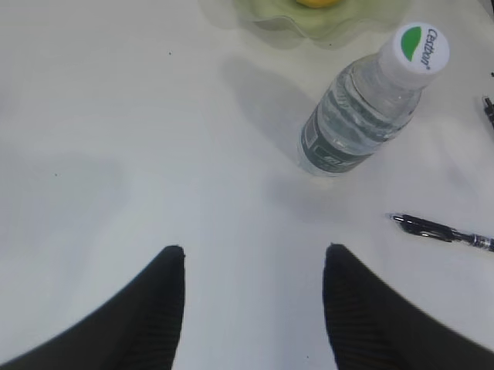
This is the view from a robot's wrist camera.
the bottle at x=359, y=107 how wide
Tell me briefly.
Around 2.2 inches across.
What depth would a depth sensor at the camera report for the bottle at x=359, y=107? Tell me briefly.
Looks like 9.4 inches.
